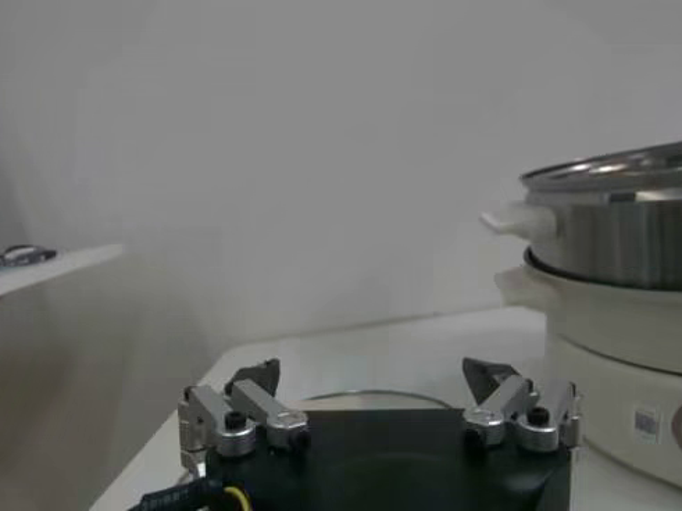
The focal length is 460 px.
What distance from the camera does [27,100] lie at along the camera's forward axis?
739 millimetres

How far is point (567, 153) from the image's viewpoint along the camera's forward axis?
66.9 cm

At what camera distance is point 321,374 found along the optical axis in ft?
1.96

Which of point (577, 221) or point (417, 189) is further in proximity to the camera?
point (417, 189)

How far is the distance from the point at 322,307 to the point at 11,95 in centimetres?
60.8

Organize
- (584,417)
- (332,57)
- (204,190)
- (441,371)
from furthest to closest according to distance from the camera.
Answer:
(204,190) > (332,57) > (441,371) > (584,417)

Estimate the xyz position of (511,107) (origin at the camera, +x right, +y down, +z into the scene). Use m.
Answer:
(0.251, -0.217, 0.666)

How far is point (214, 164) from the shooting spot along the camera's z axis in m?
0.73

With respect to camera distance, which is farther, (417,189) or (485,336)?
(417,189)

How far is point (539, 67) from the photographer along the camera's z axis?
652 mm

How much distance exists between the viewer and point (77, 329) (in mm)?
804

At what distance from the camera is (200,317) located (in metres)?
0.78

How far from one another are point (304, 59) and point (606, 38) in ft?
1.42

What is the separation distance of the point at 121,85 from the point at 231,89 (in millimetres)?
177

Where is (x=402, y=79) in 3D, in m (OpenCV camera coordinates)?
(0.091, -0.259, 0.675)

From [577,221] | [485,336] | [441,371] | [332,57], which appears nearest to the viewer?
[577,221]

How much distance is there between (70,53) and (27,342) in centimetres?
50.2

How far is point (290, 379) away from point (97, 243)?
1.400 feet

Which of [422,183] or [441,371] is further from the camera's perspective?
[422,183]

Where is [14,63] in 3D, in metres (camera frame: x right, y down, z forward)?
(-0.519, -0.305, 0.730)

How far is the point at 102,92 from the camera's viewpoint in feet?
2.38

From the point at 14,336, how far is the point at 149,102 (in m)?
0.49

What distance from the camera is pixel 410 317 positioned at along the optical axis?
0.74 metres
